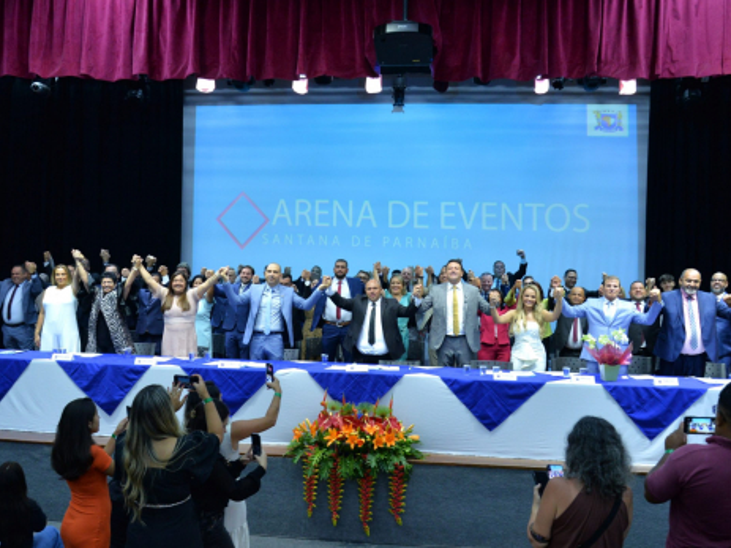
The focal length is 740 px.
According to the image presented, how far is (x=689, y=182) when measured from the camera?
8.40 metres

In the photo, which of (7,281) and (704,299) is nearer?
(704,299)

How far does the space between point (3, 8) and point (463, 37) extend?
422 cm

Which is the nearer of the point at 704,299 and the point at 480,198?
the point at 704,299

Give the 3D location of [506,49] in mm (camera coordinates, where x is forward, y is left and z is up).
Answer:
(6311, -1195, 1908)

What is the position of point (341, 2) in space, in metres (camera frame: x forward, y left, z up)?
(6.37, 0.20, 2.34)

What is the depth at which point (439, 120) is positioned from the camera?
8777mm

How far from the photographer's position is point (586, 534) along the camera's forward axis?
194 centimetres

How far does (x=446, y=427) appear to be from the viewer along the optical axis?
4361 mm

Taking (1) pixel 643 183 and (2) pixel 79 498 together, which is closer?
(2) pixel 79 498

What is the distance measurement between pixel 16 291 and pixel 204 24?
10.6 ft

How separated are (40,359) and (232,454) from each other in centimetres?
256

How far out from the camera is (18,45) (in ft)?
22.2

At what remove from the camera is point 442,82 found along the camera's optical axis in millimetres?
7060

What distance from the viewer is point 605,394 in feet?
14.0

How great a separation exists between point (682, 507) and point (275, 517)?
2.62 metres

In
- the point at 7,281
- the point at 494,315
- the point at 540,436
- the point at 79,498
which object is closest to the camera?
the point at 79,498

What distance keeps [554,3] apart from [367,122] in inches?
124

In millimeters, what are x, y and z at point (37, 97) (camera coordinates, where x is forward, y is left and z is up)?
(9280, 4142, 2230)

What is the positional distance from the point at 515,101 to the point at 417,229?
74.5 inches

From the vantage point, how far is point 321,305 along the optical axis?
7.36 m

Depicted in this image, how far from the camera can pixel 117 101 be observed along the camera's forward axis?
9471 millimetres

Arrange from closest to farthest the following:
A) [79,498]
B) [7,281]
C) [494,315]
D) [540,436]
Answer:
1. [79,498]
2. [540,436]
3. [494,315]
4. [7,281]
